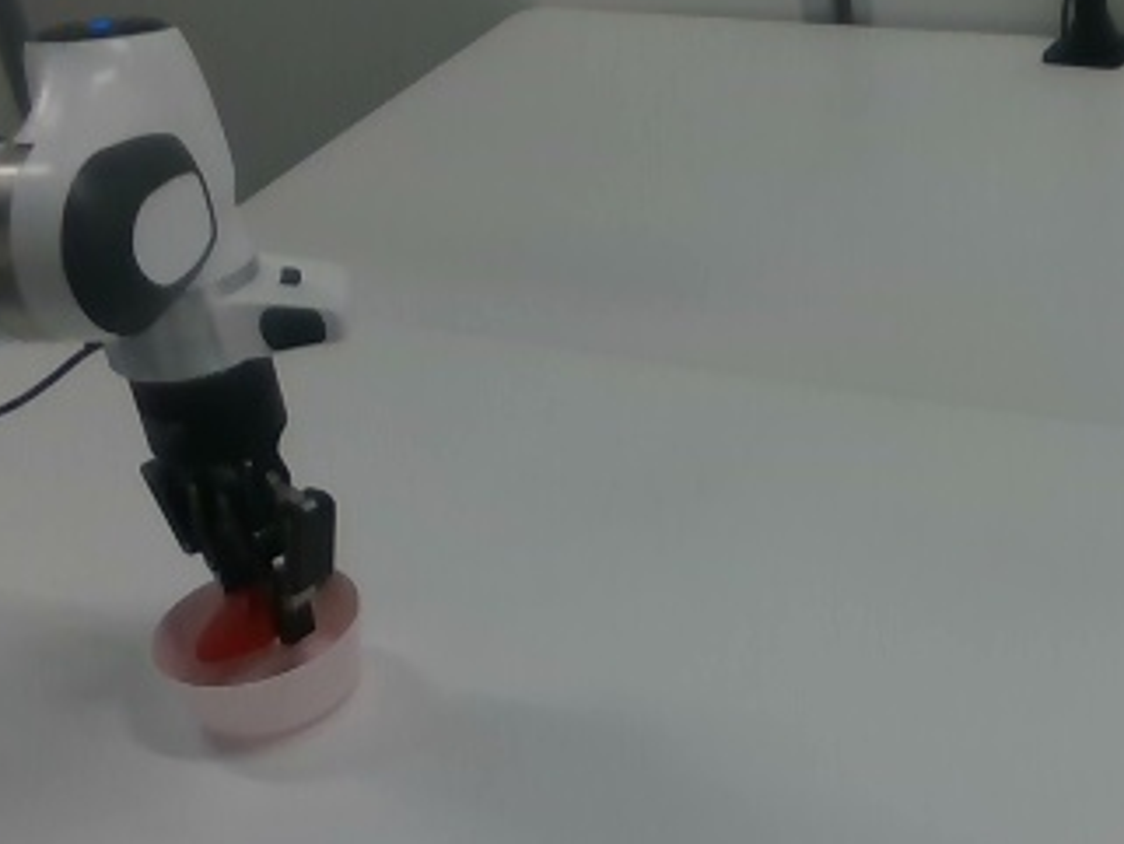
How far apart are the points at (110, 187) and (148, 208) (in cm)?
2.1
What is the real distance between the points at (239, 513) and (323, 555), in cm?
5.1
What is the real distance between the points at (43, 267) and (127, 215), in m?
0.04
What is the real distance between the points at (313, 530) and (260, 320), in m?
0.12
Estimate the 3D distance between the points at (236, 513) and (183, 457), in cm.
4.7
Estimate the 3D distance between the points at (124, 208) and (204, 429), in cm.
17.4
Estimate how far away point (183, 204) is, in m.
1.02
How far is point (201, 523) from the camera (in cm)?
119.1
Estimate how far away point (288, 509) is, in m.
1.14
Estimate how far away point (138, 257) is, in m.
0.99
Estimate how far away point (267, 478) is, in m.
1.15
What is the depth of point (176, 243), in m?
1.02
